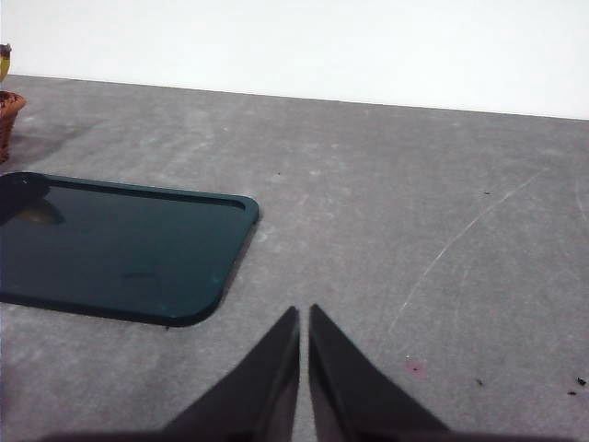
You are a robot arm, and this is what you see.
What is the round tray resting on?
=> The tray is actually rectangular with rounded corners, and it rests on a grey, marked surface.
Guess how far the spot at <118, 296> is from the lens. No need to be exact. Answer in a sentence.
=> Measured from the camera, the spot at <118, 296> is 0.29m away.
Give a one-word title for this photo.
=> Tabletop
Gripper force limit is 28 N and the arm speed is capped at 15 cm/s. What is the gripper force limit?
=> The gripper force limit is 28 N.
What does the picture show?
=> A dark, flat tray lies on a scuffed grey surface, with part of a reddish-brown container holding something yellow at the left edge and dark gripper tips at the bottom.
